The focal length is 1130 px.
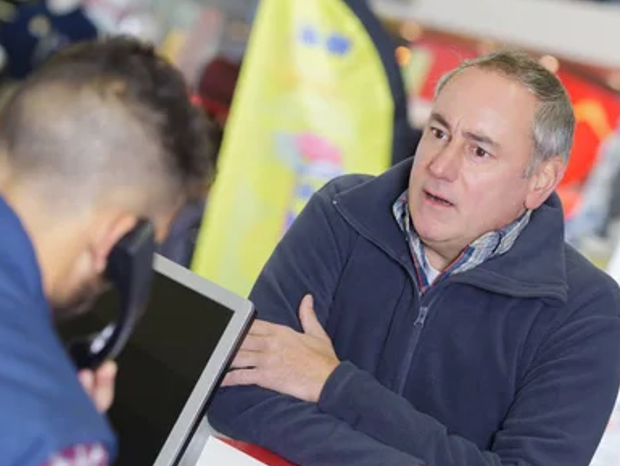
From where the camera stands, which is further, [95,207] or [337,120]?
[337,120]

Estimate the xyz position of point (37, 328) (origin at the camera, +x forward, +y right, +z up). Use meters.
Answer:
(0.90, -0.22, -0.08)

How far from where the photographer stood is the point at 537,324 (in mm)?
1738

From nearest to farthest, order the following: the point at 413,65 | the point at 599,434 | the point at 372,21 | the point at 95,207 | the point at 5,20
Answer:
the point at 95,207, the point at 599,434, the point at 372,21, the point at 413,65, the point at 5,20

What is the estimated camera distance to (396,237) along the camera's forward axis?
181 cm

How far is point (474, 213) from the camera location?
5.69ft

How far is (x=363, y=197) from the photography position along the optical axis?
185 cm

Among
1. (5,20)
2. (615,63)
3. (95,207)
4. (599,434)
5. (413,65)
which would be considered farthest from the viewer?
(5,20)

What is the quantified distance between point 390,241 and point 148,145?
88 centimetres

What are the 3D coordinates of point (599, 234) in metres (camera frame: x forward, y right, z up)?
(3.71, 0.93, -0.01)

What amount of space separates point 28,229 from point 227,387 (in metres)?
0.75

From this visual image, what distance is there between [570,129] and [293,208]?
58.5 inches

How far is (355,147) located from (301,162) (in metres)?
0.16

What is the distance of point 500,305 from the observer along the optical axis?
1743mm

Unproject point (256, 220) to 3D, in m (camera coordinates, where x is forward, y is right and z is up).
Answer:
(3.24, -0.15, 0.04)

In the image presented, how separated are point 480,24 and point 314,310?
125 inches

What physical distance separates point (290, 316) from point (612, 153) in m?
2.22

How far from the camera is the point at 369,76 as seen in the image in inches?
122

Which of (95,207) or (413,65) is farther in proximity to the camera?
(413,65)

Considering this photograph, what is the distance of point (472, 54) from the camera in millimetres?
4934

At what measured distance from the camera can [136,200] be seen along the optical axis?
98 centimetres

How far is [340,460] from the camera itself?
5.03 feet
